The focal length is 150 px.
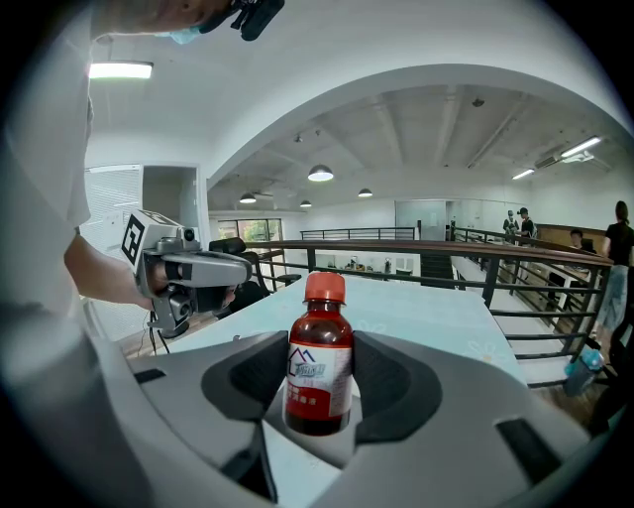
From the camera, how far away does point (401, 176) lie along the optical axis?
5283 millimetres

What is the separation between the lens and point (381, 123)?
2852 millimetres

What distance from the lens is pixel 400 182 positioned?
17.661 ft

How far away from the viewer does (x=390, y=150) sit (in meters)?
4.09

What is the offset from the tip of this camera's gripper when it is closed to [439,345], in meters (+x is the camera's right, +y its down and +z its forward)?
(0.368, 0.214, 0.227)

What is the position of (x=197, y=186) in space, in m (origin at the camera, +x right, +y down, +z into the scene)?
(-2.025, -1.180, 1.969)

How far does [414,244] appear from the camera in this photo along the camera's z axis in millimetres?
828

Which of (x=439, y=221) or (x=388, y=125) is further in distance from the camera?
(x=439, y=221)

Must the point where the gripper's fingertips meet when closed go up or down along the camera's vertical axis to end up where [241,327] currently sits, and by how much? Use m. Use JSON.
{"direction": "down", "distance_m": 0.218}

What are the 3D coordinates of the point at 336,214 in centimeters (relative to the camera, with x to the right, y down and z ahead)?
(81.5, -189.3, 664.0)

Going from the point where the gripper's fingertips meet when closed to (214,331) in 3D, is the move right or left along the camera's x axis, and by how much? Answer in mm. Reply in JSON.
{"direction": "left", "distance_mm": 383}

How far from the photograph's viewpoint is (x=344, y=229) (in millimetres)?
6434

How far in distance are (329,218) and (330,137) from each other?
12.141 feet

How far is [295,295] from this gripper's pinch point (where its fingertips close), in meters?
0.69

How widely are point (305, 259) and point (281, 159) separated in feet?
13.38

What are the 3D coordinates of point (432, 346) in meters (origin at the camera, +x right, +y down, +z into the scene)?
(0.336, 0.267, 0.338)

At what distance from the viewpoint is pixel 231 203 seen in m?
4.86

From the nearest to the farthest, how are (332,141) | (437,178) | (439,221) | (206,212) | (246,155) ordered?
1. (246,155)
2. (206,212)
3. (332,141)
4. (437,178)
5. (439,221)

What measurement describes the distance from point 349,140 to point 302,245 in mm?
4104

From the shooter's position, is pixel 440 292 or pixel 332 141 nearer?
pixel 440 292

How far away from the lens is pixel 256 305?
0.67 meters

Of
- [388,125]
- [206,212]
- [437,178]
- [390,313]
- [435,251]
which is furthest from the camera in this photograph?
[437,178]

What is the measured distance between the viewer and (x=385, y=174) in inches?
216.32

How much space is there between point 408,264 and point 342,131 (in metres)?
5.14

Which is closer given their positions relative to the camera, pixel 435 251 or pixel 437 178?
pixel 435 251

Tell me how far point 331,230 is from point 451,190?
17.832ft

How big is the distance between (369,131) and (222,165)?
3.69 m
